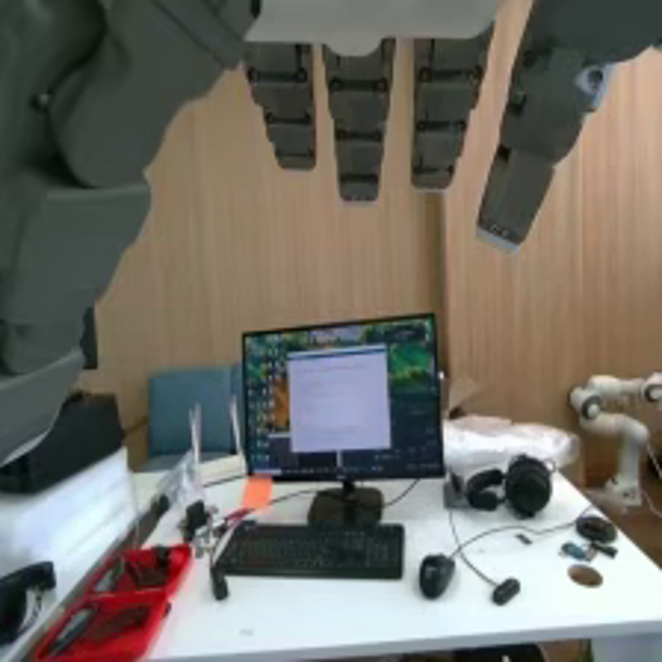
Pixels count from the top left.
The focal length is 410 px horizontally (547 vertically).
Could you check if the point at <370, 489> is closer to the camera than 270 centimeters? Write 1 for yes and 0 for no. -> 1
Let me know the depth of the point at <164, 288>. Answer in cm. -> Around 284.5 centimeters.
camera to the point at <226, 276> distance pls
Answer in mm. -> 2822 millimeters from the camera.
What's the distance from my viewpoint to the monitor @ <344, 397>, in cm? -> 109.9 centimeters.
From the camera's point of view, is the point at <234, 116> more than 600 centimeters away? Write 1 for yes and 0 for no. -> 0
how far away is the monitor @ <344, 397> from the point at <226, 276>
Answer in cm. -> Close to 193.8 centimeters.
